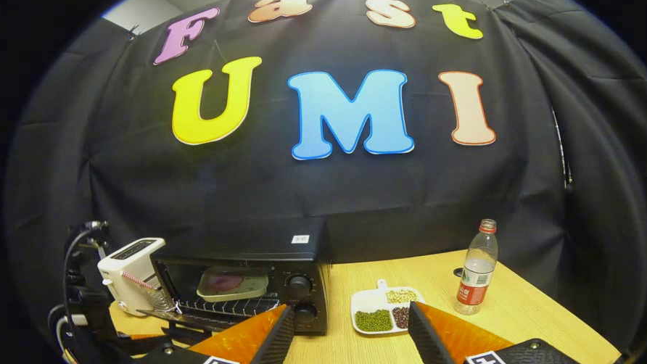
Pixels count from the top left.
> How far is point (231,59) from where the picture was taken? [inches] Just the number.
22.8
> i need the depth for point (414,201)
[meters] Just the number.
0.577
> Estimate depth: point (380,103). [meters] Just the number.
0.566
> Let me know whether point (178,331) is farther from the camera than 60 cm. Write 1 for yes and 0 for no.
0
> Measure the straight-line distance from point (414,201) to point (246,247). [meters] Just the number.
0.434
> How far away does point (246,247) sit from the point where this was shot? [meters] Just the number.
0.373
